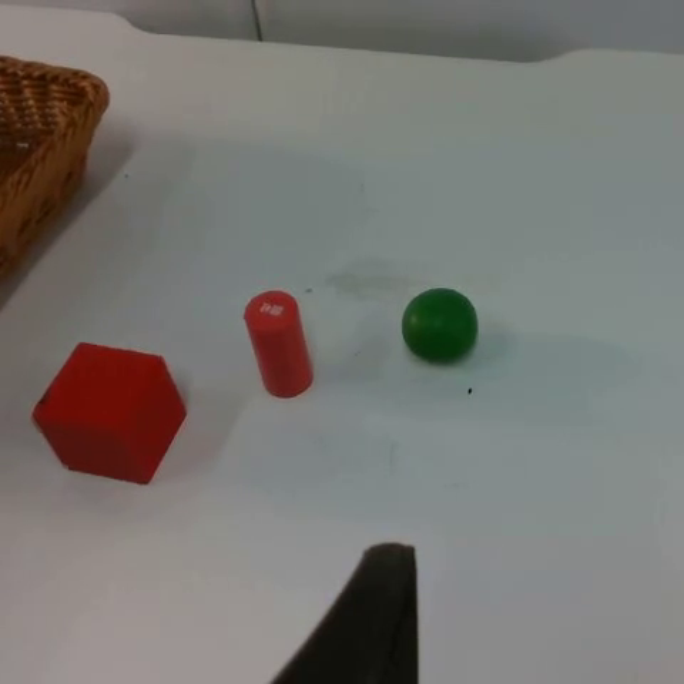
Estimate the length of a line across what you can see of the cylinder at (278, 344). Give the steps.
Actual size: about 2.7 cm
Edge pixels: (254, 350), (304, 338)
Size in pixels = sqrt((304 - 254)^2 + (350 - 338)^2) = 51 px
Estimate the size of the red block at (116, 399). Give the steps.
Actual size: about 7.1 cm
Edge pixels: (78, 471), (141, 353)
Size in pixels = sqrt((141 - 78)^2 + (471 - 353)^2) = 134 px
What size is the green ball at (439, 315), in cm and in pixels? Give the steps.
Actual size: about 4.2 cm
Edge pixels: (439, 288), (439, 362)
Size in pixels = 362 - 288 = 74 px
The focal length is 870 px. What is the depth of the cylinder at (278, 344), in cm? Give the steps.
Distance = focal length * actual size / size in pixels = 870 * 2.7 / 51 = 46.1 cm
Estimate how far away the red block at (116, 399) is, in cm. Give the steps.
Distance = focal length * actual size / size in pixels = 870 * 7.1 / 134 = 46.1 cm
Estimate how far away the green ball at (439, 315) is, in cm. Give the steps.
Distance = focal length * actual size / size in pixels = 870 * 4.2 / 74 = 49.4 cm
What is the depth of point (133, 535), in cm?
43.4
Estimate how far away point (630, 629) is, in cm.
39.9
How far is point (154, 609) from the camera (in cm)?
40.8
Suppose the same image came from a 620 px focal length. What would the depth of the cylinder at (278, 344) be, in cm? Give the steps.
Distance = focal length * actual size / size in pixels = 620 * 2.7 / 51 = 32.8 cm
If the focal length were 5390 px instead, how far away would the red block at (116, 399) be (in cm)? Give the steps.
Distance = focal length * actual size / size in pixels = 5390 * 7.1 / 134 = 285.6 cm
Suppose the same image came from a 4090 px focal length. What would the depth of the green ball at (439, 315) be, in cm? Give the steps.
Distance = focal length * actual size / size in pixels = 4090 * 4.2 / 74 = 232.1 cm
